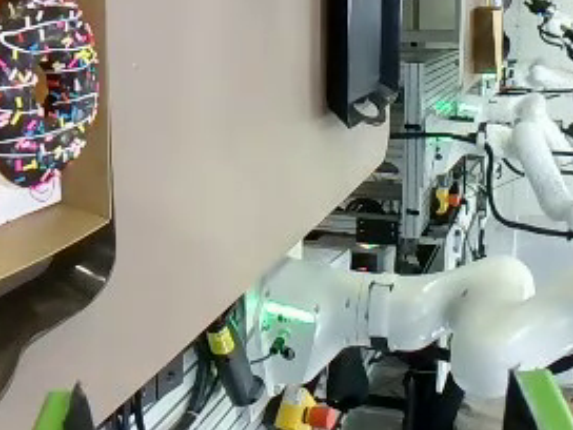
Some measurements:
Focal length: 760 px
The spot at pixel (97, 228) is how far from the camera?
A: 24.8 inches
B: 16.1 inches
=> B: 16.1 inches
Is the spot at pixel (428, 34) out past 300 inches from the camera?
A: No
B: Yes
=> A: No
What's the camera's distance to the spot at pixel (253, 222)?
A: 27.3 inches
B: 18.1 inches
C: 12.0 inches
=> A: 27.3 inches
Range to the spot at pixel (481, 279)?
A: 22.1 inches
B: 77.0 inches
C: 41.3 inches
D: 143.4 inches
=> C: 41.3 inches
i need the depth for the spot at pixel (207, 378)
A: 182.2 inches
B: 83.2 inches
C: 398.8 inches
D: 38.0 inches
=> D: 38.0 inches
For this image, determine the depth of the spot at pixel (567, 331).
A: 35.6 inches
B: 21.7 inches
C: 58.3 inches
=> A: 35.6 inches
